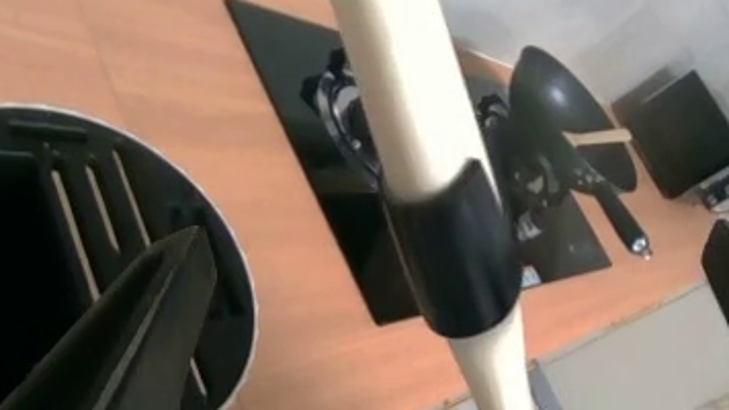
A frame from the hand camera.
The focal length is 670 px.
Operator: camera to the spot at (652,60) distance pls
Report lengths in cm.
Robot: I'd say 166.9 cm.
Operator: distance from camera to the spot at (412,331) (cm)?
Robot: It's 70.7 cm away.
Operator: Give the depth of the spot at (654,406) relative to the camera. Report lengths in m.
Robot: 1.857 m from the camera.
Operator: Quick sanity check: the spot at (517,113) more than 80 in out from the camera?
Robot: No.
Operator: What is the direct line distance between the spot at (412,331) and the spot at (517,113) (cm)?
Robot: Close to 43.4 cm.
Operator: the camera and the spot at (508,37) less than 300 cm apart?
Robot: Yes.
